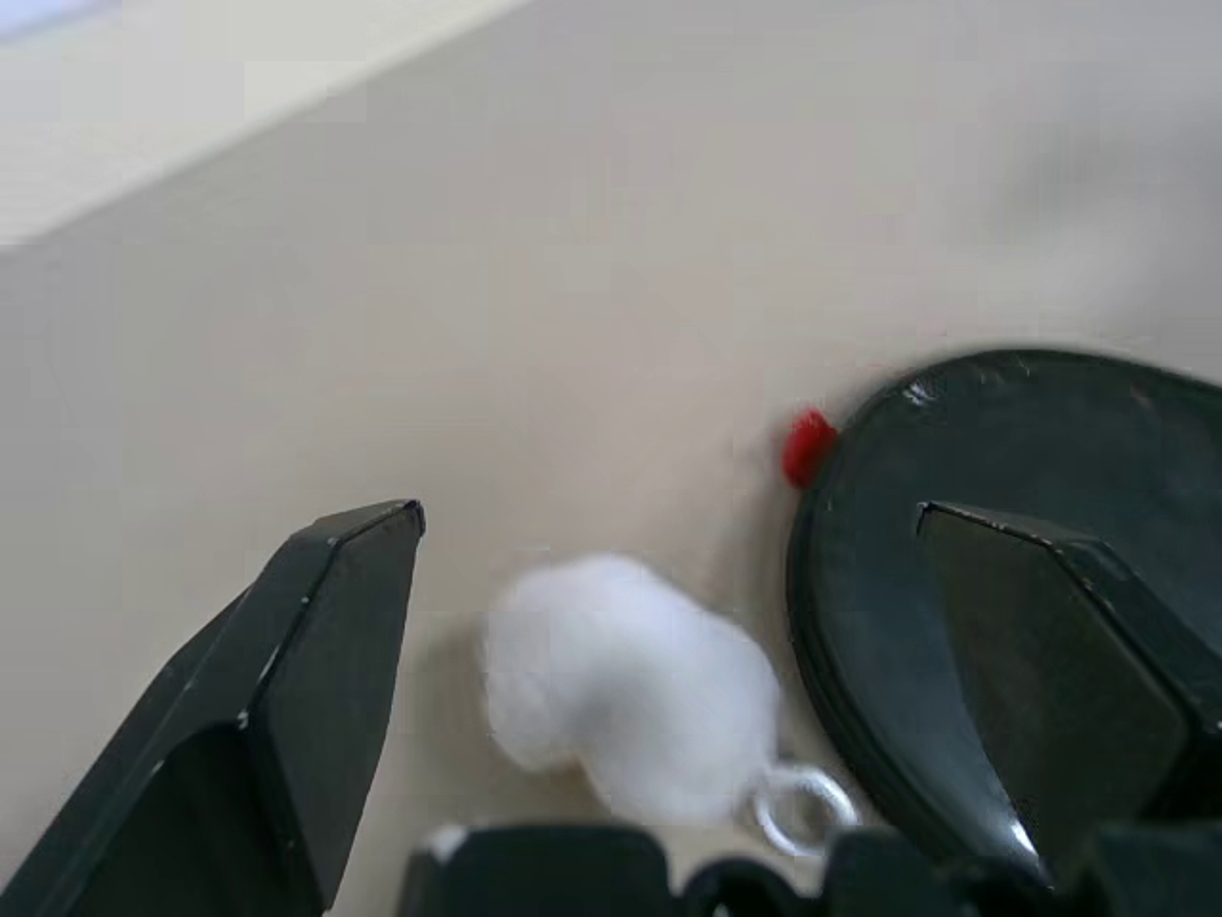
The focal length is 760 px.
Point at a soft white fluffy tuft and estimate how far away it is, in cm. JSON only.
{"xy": [617, 677], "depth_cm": 16.6}
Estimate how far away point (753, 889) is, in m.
0.057
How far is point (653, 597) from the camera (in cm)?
18.0
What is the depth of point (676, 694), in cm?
16.7
